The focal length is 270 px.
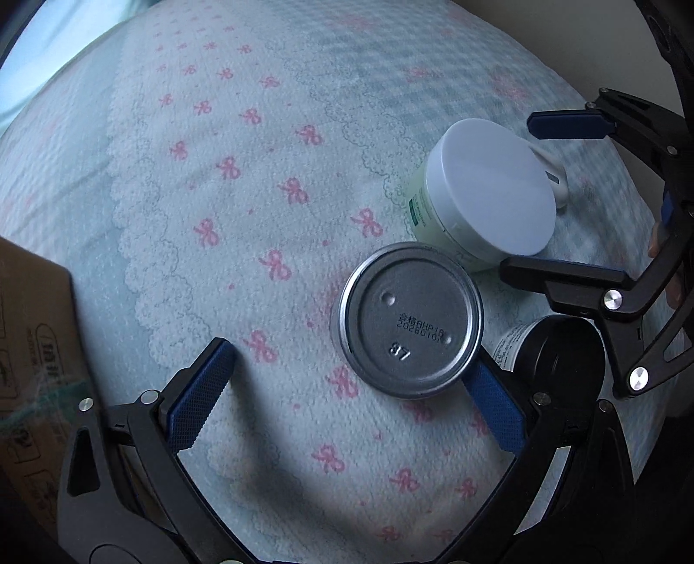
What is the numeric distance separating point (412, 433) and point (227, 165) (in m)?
0.177

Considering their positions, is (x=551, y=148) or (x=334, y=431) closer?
(x=334, y=431)

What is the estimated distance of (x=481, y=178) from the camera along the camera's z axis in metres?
0.099

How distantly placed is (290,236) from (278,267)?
0.017m

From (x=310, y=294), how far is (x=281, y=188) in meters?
0.059

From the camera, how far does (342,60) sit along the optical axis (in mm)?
164

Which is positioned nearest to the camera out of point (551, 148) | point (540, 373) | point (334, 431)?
point (540, 373)

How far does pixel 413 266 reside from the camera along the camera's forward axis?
94mm

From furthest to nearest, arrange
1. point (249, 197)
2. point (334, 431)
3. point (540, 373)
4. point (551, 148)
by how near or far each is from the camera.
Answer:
point (551, 148)
point (249, 197)
point (334, 431)
point (540, 373)

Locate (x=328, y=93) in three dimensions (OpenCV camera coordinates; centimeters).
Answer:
(-1.2, -11.8, 15.4)

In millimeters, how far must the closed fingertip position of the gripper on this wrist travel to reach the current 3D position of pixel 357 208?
66

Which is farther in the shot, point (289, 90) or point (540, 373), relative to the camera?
point (289, 90)

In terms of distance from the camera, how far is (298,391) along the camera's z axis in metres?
0.114

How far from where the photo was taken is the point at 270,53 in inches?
6.45

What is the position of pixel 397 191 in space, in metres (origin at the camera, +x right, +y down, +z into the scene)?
(0.027, -0.041, 0.139)

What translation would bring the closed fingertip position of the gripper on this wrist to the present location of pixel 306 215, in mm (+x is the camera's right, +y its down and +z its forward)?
(-20, -62, 3)

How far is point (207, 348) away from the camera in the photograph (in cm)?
9.9

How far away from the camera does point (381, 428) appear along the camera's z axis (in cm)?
11.1

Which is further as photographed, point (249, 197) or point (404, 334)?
point (249, 197)

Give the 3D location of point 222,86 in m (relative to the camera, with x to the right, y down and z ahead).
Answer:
(-0.095, -0.137, 0.152)

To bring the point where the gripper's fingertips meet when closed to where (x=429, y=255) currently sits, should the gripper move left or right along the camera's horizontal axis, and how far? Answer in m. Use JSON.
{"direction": "right", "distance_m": 0.030}

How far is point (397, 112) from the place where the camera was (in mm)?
154

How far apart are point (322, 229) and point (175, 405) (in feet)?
0.335

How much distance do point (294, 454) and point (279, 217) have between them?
0.396 ft

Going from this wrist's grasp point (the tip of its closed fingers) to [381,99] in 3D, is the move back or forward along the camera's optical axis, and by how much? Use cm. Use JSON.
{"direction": "forward", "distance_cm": 2.5}

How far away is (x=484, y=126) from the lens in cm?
10.5

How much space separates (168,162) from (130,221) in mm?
46
